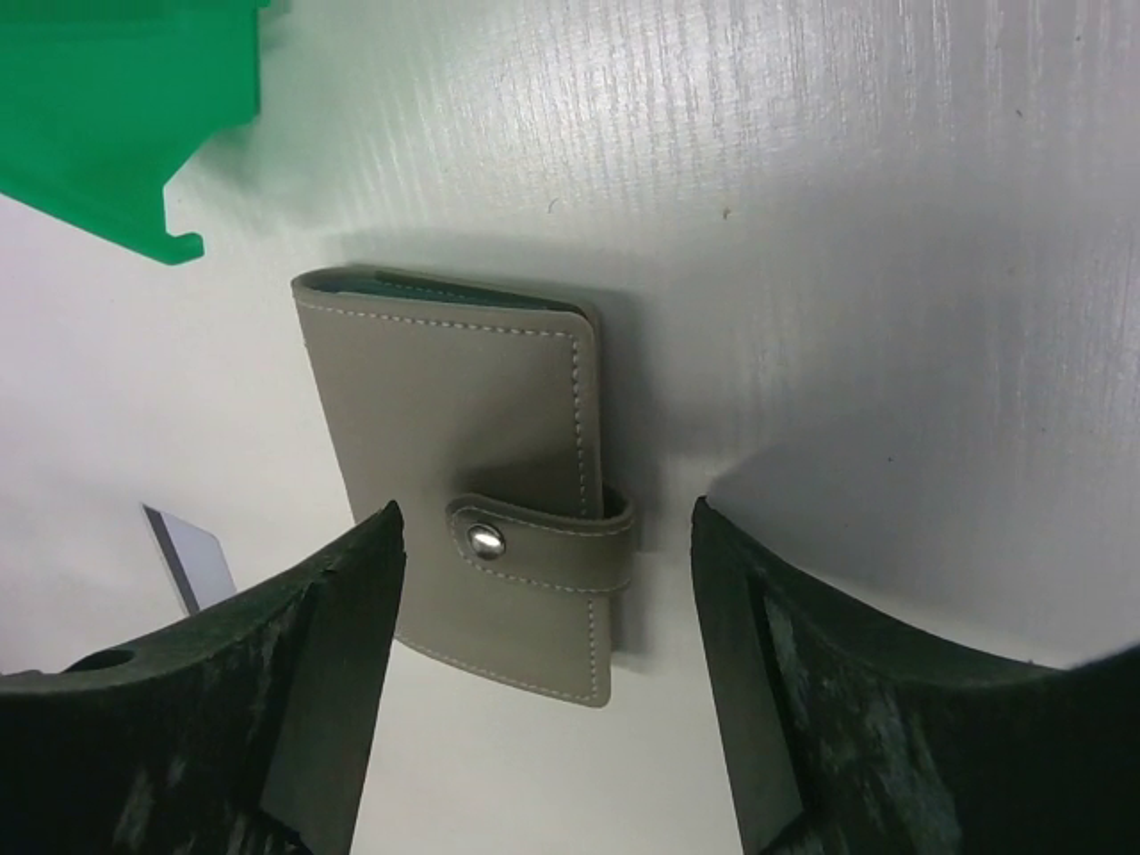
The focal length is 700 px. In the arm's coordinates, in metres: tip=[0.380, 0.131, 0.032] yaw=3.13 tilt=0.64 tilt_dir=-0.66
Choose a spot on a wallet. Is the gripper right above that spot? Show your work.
Wallet: pixel (456, 387)
Spot straight below the gripper: (546, 523)
Offset right in the picture ~ -0.020 m
Offset up in the picture ~ 0.028 m
Picture right, in the arm's axes = (cos(yaw), sin(yaw)) = (cos(3.13), sin(3.13)) = (-1.000, 0.012)
Picture up, in the arm's axes = (-sin(yaw), cos(yaw)) = (-0.012, -1.000)
Move = offset right * picture right + offset up * picture up = -0.020 * (-1.000, 0.012) + 0.028 * (-0.012, -1.000) = (0.020, -0.028) m
New position = tip + move = (0.380, 0.131) + (0.020, -0.028) = (0.400, 0.103) m
Distance to move = sqrt(0.020**2 + (-0.028)**2) = 0.034 m
Lined up (within 0.02 m)? 0.034 >= 0.02, so no
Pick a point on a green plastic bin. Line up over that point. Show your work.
Green plastic bin: pixel (116, 88)
Spot straight below the gripper: (546, 523)
Offset right in the picture ~ -0.075 m
Offset up in the picture ~ 0.084 m
Picture right, in the arm's axes = (cos(yaw), sin(yaw)) = (cos(3.13), sin(3.13)) = (-1.000, 0.012)
Picture up, in the arm's axes = (-sin(yaw), cos(yaw)) = (-0.012, -1.000)
Move = offset right * picture right + offset up * picture up = -0.075 * (-1.000, 0.012) + 0.084 * (-0.012, -1.000) = (0.074, -0.085) m
New position = tip + move = (0.380, 0.131) + (0.074, -0.085) = (0.454, 0.046) m
Distance to move = sqrt(0.074**2 + (-0.085)**2) = 0.113 m
Lined up before moving (within 0.02 m)? 0.113 >= 0.02, so no
